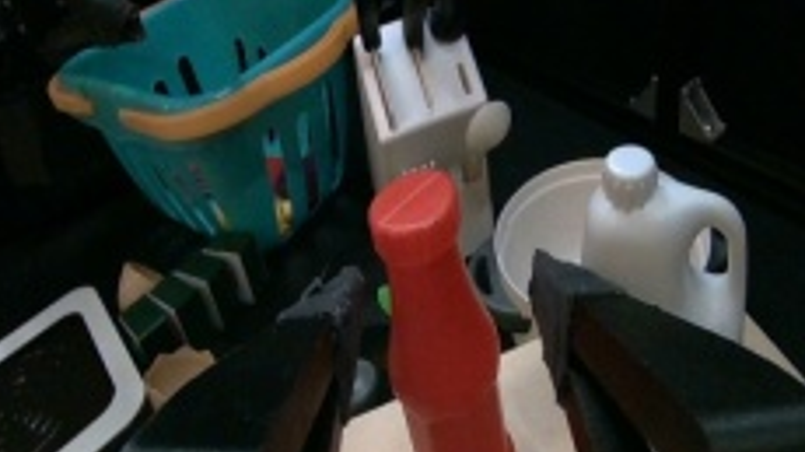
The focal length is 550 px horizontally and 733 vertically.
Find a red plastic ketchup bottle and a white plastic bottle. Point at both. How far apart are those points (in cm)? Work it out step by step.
Red plastic ketchup bottle: pixel (442, 341), depth ≈ 12.2 cm
White plastic bottle: pixel (645, 229), depth ≈ 12.3 cm
Difference across the image ≈ 4.9 cm
Depth difference = 12.3 - 12.2 = 0.1 cm
Distance = √(difference across the image² + depth difference²) = √(4.9² + 0.1²) = 4.9 cm
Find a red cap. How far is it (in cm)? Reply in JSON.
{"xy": [414, 215], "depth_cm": 11.5}
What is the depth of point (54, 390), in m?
0.356
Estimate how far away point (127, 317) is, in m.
0.378
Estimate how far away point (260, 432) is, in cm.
7.7
